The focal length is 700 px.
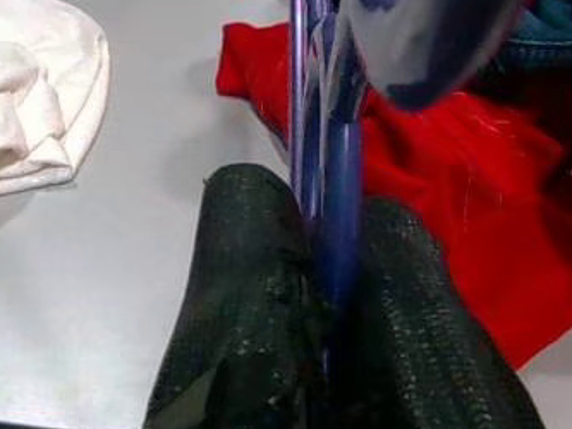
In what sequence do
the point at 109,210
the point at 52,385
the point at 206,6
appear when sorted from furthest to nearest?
the point at 206,6, the point at 109,210, the point at 52,385

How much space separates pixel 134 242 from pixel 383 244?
20.4cm

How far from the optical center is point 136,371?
0.222m

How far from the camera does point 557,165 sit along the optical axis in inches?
10.04

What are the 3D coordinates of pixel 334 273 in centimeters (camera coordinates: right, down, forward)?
(0.5, 0.6, 7.5)

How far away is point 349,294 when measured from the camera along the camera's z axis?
0.075 meters

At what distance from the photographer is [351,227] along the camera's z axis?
7.5cm

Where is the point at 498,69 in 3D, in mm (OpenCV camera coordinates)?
(82, -56, 269)

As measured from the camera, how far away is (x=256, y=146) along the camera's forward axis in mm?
319

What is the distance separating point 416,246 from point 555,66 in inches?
8.62

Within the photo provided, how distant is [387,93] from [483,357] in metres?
0.025

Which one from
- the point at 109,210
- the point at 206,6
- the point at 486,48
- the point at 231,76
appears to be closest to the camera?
the point at 486,48

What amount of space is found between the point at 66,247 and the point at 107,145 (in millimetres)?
70

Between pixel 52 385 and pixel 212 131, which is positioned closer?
pixel 52 385

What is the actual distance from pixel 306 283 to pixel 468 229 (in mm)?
167

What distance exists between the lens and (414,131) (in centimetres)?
23.2

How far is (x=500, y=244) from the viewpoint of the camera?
22.9cm

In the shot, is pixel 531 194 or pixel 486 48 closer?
pixel 486 48

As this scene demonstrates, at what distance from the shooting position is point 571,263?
0.738ft

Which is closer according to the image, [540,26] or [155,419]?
[155,419]

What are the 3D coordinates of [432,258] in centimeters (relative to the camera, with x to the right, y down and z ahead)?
(1.6, 0.5, 7.6)

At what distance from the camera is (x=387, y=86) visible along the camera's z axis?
6.0 cm

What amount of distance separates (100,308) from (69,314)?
0.011 m
